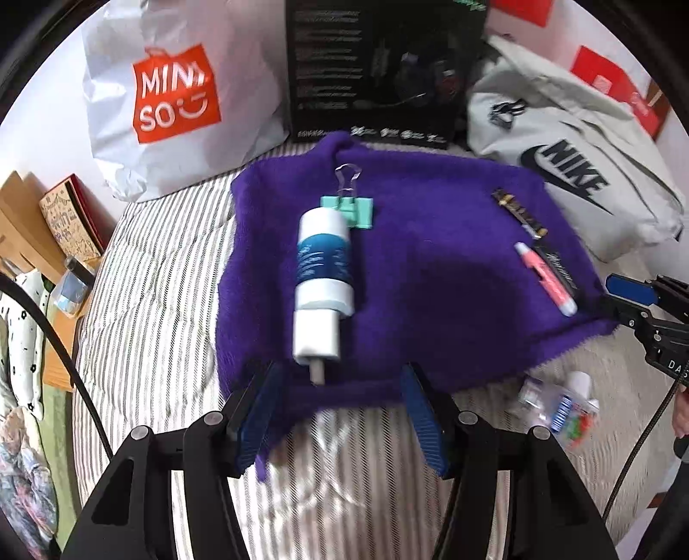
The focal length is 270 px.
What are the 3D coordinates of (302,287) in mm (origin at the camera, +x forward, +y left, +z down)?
(161, 24, -7)

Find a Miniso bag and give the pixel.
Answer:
(172, 98)

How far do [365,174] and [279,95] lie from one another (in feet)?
0.469

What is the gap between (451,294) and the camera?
0.645 feet

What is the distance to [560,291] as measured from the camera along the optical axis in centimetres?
19.1

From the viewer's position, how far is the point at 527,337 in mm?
181

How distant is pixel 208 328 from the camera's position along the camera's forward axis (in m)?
0.185

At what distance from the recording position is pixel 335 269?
0.539ft

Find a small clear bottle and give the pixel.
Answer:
(560,400)

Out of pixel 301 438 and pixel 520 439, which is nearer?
pixel 520 439

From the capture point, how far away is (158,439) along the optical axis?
0.210 ft

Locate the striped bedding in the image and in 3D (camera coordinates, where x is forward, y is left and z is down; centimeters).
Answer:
[163,280], at (20.1, 16.1, -1.7)

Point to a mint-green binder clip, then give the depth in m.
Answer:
[354,206], 0.212 m

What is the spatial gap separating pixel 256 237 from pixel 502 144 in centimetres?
31.9

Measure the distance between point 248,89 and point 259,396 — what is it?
257 millimetres

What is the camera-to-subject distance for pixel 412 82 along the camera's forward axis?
0.704 feet

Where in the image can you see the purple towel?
(430, 266)

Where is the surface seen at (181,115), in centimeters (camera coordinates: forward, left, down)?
(15.5, 13.6, -15.8)

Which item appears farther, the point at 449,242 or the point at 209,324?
the point at 449,242

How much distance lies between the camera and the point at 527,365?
0.170m

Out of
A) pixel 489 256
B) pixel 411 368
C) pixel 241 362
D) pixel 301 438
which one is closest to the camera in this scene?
pixel 411 368

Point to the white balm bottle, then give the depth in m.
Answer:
(322, 284), 0.158 m

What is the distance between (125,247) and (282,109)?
0.241m
